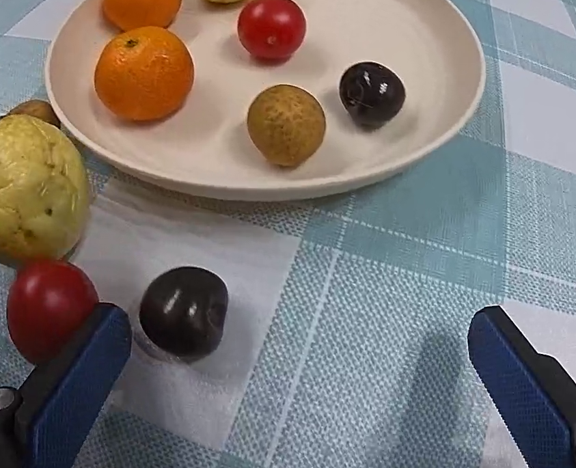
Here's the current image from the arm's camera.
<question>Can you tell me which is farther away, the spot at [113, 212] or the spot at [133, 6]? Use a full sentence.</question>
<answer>Of the spot at [113, 212] and the spot at [133, 6], the one farther from the camera is the spot at [133, 6].</answer>
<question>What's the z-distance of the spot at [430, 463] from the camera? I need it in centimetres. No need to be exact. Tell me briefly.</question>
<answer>The spot at [430, 463] is at a depth of 10 centimeters.</answer>
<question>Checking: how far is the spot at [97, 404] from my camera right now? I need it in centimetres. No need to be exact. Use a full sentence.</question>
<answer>The camera sees the spot at [97, 404] at a depth of 9 centimeters.</answer>
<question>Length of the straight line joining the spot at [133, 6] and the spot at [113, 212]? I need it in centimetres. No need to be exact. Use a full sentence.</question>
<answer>From the spot at [133, 6] to the spot at [113, 212] it is 10 centimeters.</answer>
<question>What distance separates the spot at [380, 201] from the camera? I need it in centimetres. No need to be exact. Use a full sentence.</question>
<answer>The distance between the lens and the spot at [380, 201] is 14 centimeters.</answer>
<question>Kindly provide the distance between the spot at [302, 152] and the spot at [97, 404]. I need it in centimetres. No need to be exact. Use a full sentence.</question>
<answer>The actual distance between the spot at [302, 152] and the spot at [97, 404] is close to 9 centimeters.</answer>
